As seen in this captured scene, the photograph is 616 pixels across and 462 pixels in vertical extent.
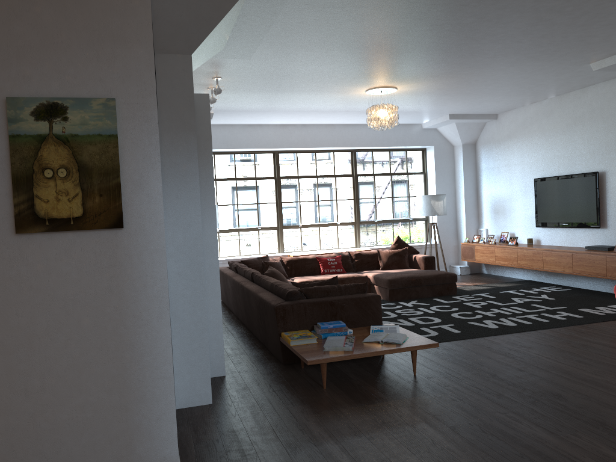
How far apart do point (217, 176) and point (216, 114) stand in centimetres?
156

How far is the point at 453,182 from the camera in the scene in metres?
10.7

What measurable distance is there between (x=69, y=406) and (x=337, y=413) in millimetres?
1784

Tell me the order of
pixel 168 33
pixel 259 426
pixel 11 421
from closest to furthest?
pixel 11 421 < pixel 259 426 < pixel 168 33

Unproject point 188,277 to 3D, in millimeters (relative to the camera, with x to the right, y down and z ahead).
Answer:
(-863, 332, 3854)

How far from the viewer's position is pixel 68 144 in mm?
2405

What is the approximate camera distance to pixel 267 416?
3614mm

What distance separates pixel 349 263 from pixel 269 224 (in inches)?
73.7

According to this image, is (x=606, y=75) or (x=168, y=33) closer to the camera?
(x=168, y=33)

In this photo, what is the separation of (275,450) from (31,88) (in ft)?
7.50

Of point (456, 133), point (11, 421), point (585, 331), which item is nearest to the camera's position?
point (11, 421)

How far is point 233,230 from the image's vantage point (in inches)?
385

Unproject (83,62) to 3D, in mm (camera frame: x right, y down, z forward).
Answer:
(-1028, -771, 2447)

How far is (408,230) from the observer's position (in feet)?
35.7

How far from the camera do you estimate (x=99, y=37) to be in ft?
8.09

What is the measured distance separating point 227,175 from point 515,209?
522 centimetres

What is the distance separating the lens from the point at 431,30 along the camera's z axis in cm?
496

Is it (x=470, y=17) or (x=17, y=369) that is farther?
(x=470, y=17)

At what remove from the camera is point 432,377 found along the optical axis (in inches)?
168

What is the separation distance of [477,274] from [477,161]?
7.23ft

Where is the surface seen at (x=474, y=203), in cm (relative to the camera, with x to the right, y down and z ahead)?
(329, -55, 1053)

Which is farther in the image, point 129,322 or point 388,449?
point 388,449

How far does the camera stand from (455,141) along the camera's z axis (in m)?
10.5
